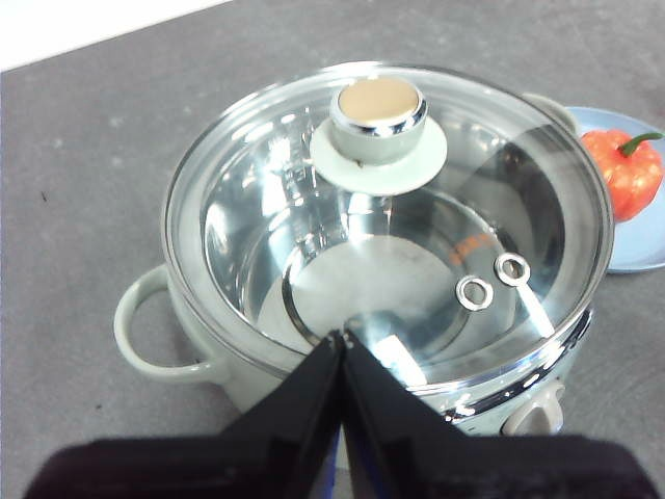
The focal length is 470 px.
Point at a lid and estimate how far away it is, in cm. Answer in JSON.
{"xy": [460, 265], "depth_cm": 33.8}
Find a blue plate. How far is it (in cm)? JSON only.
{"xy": [638, 252], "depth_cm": 39.0}
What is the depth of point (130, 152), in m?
0.52
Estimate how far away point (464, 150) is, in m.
0.32
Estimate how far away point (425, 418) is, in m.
0.08
